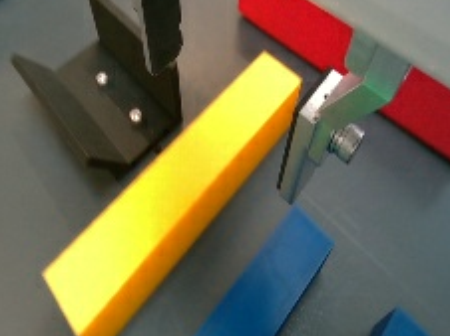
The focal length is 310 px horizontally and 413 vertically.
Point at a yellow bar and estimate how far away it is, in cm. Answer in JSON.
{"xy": [102, 279], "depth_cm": 17.3}
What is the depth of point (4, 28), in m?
0.34
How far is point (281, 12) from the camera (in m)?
0.29
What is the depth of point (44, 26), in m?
0.34
